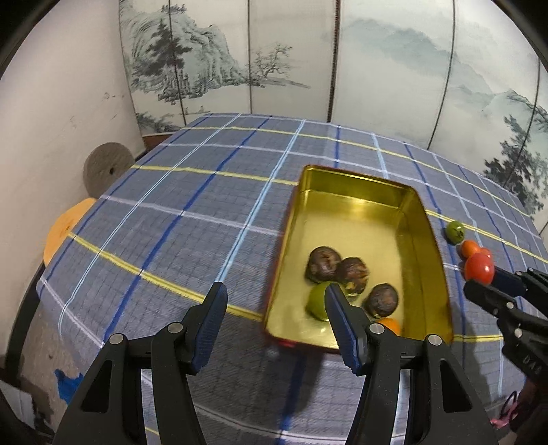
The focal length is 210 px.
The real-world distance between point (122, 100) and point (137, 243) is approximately 1632 millimeters.
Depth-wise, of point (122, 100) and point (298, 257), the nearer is point (298, 257).
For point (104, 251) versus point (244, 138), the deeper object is point (244, 138).
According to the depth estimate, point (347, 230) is 268 millimeters from the camera.
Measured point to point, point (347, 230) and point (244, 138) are 335 millimeters apart.
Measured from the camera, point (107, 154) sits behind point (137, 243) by 818 millimeters.
